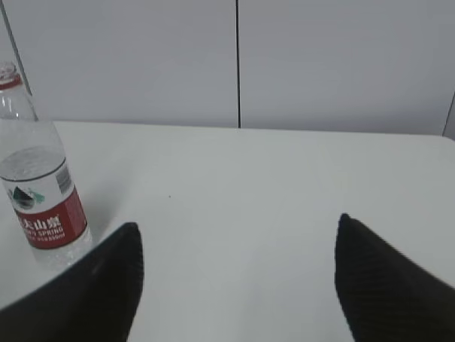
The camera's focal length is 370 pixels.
The lateral move that lines the hand up with the bottle is 18.8 cm to the left.
The approach depth from the fingertips to the bottle is about 22.4 cm.
